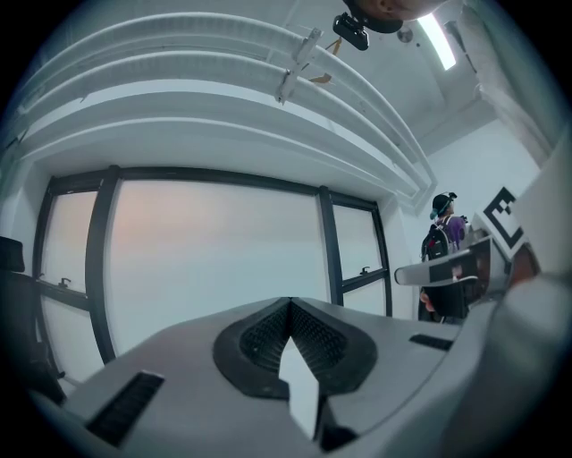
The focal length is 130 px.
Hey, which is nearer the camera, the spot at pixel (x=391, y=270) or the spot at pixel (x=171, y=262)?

Looking at the spot at pixel (x=391, y=270) and the spot at pixel (x=171, y=262), the camera sits closer to the spot at pixel (x=171, y=262).

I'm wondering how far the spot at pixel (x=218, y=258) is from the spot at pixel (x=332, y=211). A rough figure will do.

A straight line from the spot at pixel (x=332, y=211) to the spot at pixel (x=218, y=258) would be 1.0 metres long.

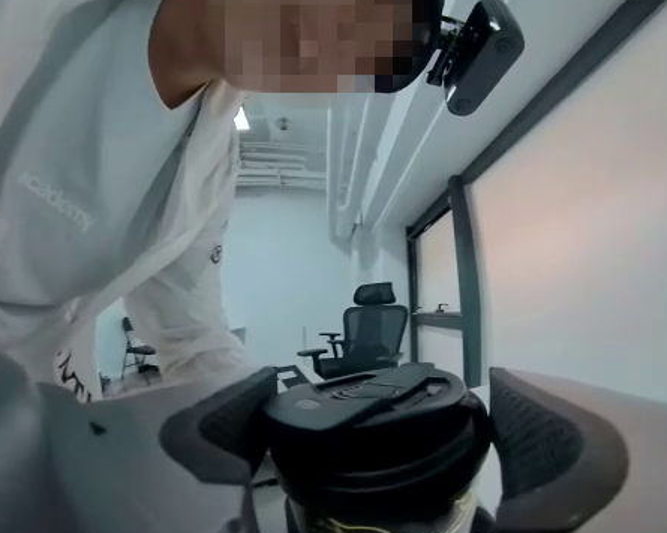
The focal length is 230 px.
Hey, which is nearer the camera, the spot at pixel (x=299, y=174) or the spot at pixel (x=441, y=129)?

Looking at the spot at pixel (x=299, y=174) and the spot at pixel (x=441, y=129), the camera sits closer to the spot at pixel (x=441, y=129).

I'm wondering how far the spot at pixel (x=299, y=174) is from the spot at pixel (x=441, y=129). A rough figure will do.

A straight line from the spot at pixel (x=441, y=129) to the spot at pixel (x=299, y=174) would be 2.4 metres long.

